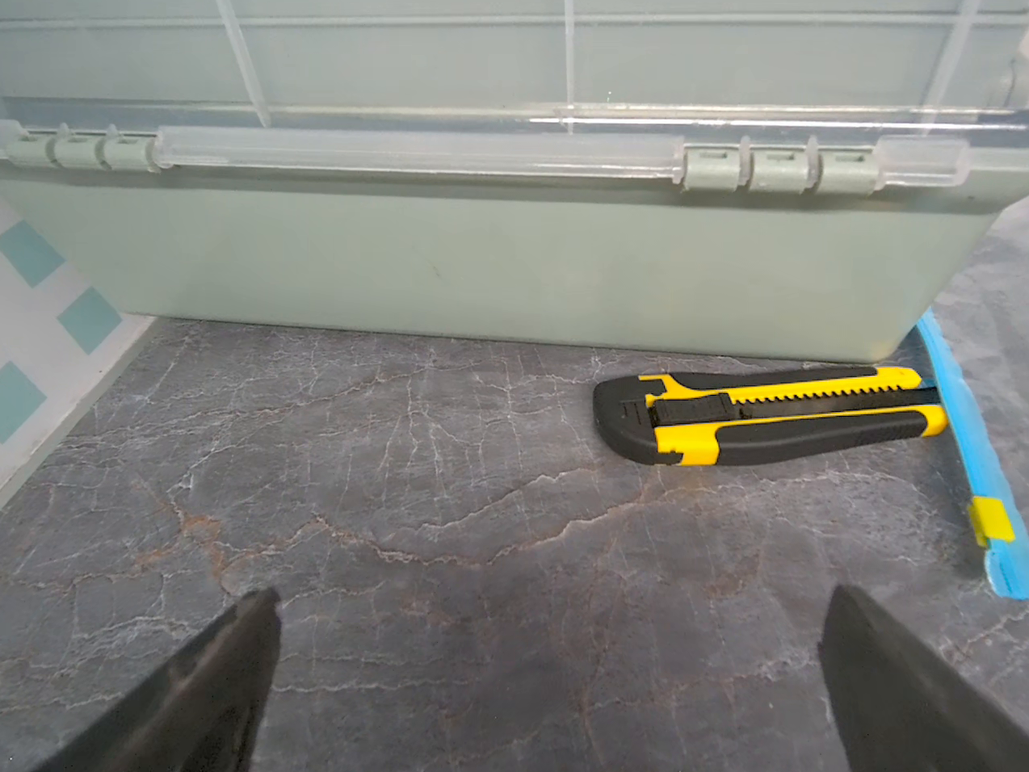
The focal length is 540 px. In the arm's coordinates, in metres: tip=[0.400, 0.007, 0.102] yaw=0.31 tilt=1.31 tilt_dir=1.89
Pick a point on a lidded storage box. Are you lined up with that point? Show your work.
Lidded storage box: at (479, 249)
Spot straight below the gripper: (563, 757)
Offset right in the image ~ -0.027 m
Offset up in the image ~ 0.135 m
Image right, in the arm's axes = (cos(yaw), sin(yaw)) = (cos(0.31), sin(0.31)) = (0.952, 0.305)
Image up, in the arm's axes = (-sin(yaw), cos(yaw)) = (-0.305, 0.952)
Move = offset right * image right + offset up * image up = -0.027 * (0.952, 0.305) + 0.135 * (-0.305, 0.952) = (-0.067, 0.120) m
Goal = tip + move = (0.400, 0.007) + (-0.067, 0.120) = (0.333, 0.127) m
Length of the move = sqrt((-0.067)**2 + 0.120**2) = 0.137 m
Lined up (within 0.02 m)? 0.137 >= 0.02, so no
